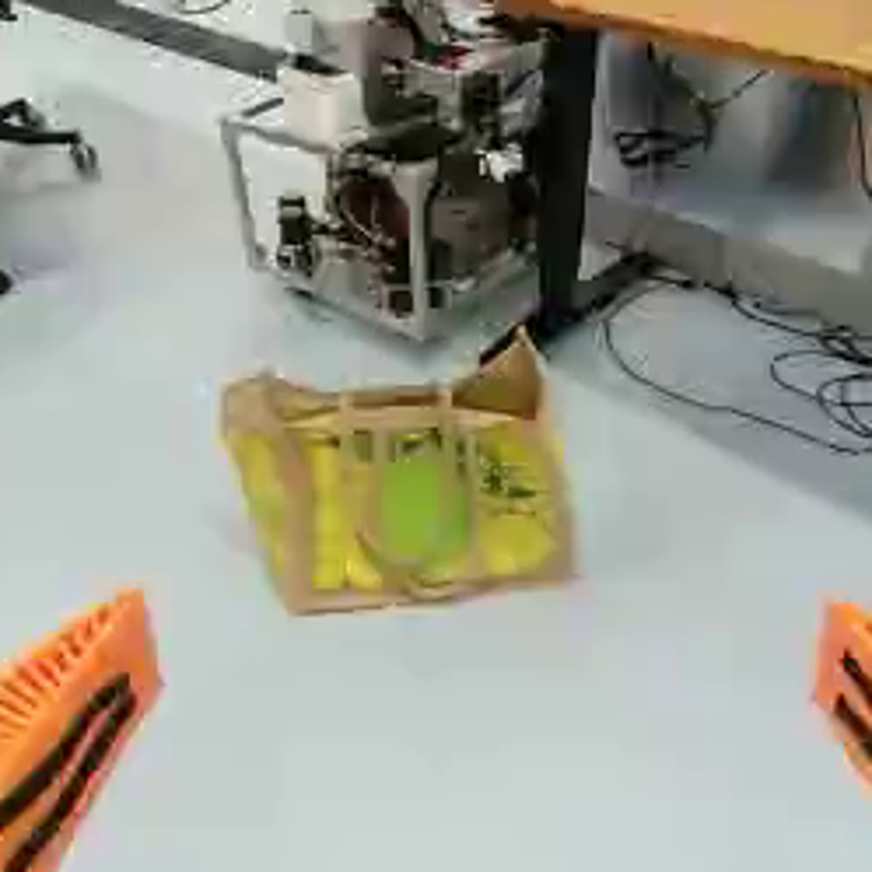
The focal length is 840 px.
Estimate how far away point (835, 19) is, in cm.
115.5
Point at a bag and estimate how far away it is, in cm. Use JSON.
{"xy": [393, 495], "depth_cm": 125.2}
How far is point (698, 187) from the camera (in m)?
1.914
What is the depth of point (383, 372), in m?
1.717
